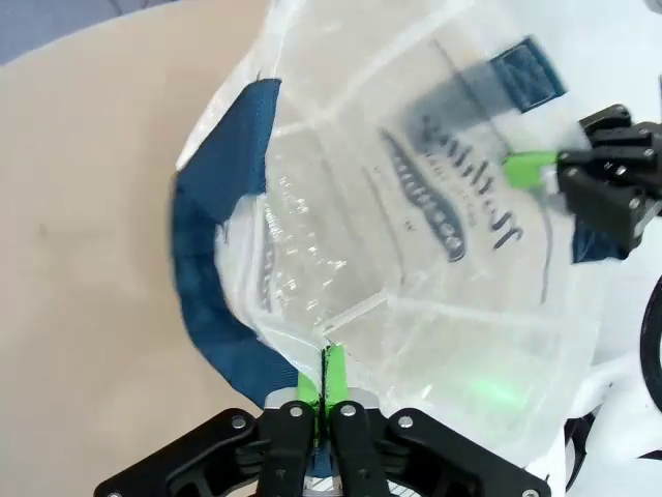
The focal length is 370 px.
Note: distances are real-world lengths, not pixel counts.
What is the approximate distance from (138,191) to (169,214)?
41 millimetres

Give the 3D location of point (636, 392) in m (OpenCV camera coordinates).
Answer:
(0.560, 0.233, 0.513)

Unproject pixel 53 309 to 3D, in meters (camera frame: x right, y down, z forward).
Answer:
(-0.280, 0.040, 0.291)

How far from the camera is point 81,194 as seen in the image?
302 millimetres

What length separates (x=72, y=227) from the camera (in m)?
0.300

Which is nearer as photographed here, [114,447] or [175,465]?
[175,465]

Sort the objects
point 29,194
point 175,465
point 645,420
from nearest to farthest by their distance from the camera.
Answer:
point 175,465
point 29,194
point 645,420

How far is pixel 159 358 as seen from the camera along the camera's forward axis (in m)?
0.345

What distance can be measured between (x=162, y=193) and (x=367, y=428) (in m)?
0.331

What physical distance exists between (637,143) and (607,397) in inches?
24.57

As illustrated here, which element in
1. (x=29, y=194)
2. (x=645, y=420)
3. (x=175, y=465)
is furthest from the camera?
(x=645, y=420)

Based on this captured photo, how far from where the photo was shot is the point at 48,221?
0.939 ft

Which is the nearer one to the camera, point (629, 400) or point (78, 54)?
point (78, 54)

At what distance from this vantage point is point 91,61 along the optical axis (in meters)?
0.291

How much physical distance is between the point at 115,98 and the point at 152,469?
0.373 m

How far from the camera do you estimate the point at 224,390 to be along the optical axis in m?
0.380

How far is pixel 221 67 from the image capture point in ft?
1.192

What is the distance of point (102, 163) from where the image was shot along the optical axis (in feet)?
1.020

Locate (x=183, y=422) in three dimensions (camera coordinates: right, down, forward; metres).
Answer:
(-0.166, 0.166, 0.355)

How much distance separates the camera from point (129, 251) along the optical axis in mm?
330

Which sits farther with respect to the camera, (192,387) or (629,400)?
(629,400)

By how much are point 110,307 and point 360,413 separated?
1.043 ft

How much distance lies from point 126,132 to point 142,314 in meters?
0.186
